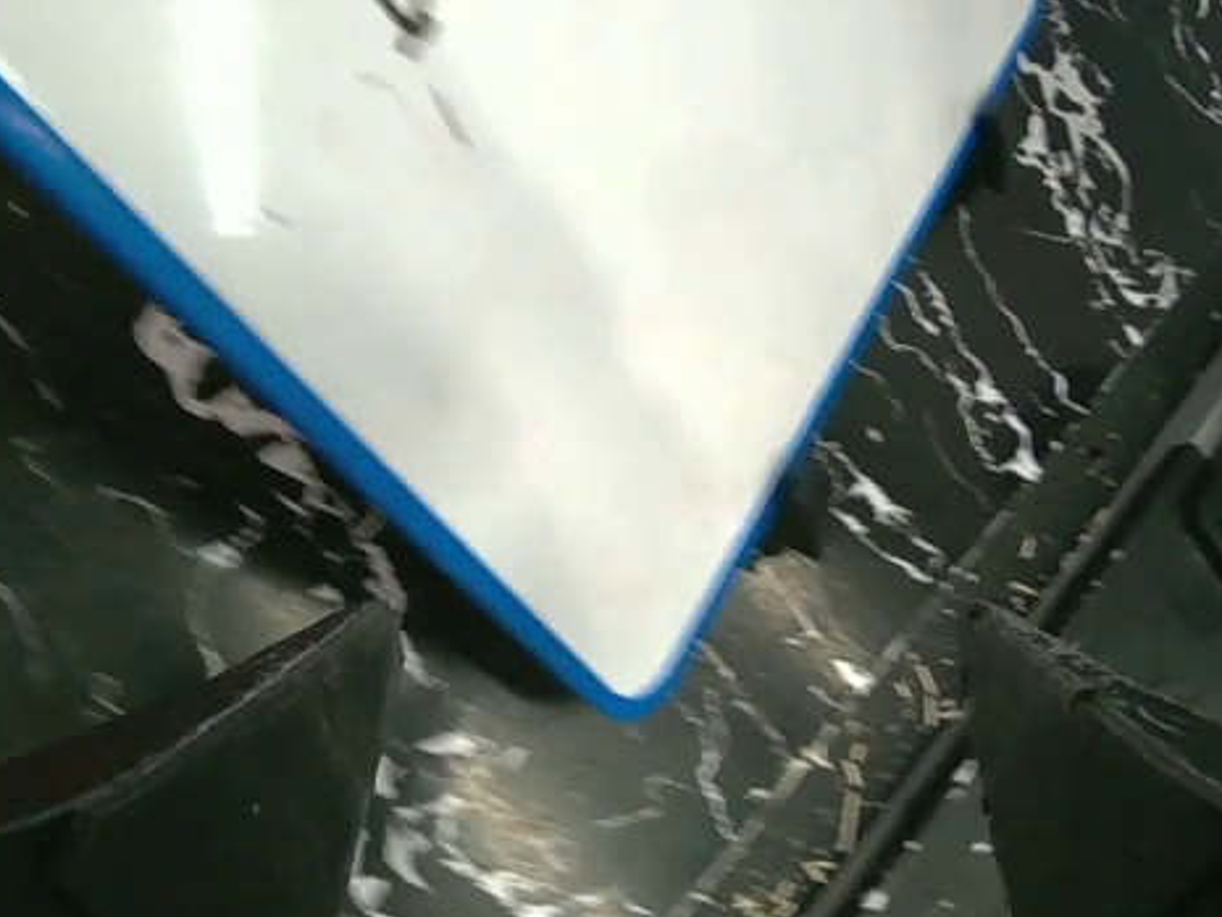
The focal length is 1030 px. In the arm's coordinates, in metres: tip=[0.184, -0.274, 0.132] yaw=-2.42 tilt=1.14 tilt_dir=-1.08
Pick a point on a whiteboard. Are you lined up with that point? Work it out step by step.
Whiteboard: pixel (537, 166)
Spot straight below the gripper: (521, 651)
Gap right in the picture ≈ -0.018 m
Gap up in the picture ≈ 0.078 m
Picture right, in the arm's axes = (cos(yaw), sin(yaw)) = (cos(-2.42), sin(-2.42)) = (-0.751, -0.661)
Picture up, in the arm's axes = (-sin(yaw), cos(yaw)) = (0.661, -0.751)
Move = gap right × picture right + gap up × picture up = -0.018 × (-0.751, -0.661) + 0.078 × (0.661, -0.751) = (0.065, -0.047) m
Goal = tip + move = (0.184, -0.274) + (0.065, -0.047) = (0.249, -0.321) m
Length of the move = √(0.065² + (-0.047)²) = 0.080 m
Lined up (within 0.02 m)? 0.080 ≥ 0.02, so no
